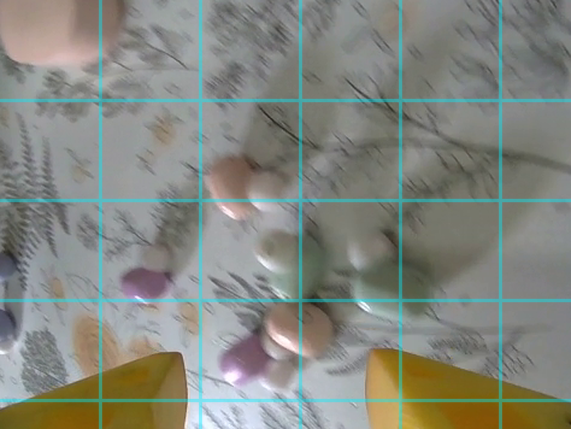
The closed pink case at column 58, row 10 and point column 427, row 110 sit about 13.7 cm from each other.
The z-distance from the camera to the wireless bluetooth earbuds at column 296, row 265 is 14.1 cm.
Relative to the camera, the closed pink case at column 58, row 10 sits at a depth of 16.7 cm.
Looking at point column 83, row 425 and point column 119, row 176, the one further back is point column 119, row 176.
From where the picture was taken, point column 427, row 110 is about 12.6 cm away.
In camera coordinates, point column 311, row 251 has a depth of 14.5 cm.
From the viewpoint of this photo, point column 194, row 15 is 16.4 cm away.
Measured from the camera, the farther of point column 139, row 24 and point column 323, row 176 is point column 139, row 24.
